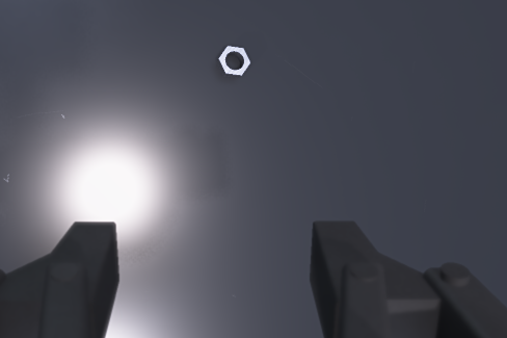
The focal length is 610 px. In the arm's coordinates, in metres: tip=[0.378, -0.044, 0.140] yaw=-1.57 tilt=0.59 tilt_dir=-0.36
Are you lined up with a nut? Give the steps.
Nut: pixel (237, 54)
Going straight down, the gripper lands at: (140, 242)
Gap right in the picture ~ 0.043 m
Gap up in the picture ~ 0.084 m
Picture right, in the arm's axes = (cos(yaw), sin(yaw)) = (cos(-1.57), sin(-1.57)) = (0.001, -1.000)
Picture up, in the arm's axes = (-sin(yaw), cos(yaw)) = (1.000, 0.001)
Move = gap right * picture right + gap up * picture up = 0.043 * (0.001, -1.000) + 0.084 * (1.000, 0.001) = (0.084, -0.043) m
Target = tip + move = (0.378, -0.044) + (0.084, -0.043) = (0.462, -0.087) m
Length of the move = sqrt(0.084**2 + (-0.043)**2) = 0.094 m
Lined up (within 0.02 m)? 0.094 >= 0.02, so no
